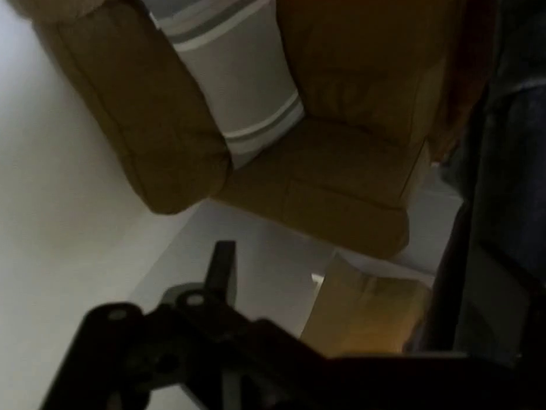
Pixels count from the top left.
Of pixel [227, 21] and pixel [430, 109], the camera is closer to pixel [227, 21].
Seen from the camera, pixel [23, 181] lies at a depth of 1.22 m.
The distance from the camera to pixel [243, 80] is 1.22 m.
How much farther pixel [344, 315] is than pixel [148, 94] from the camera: 0.23 m.
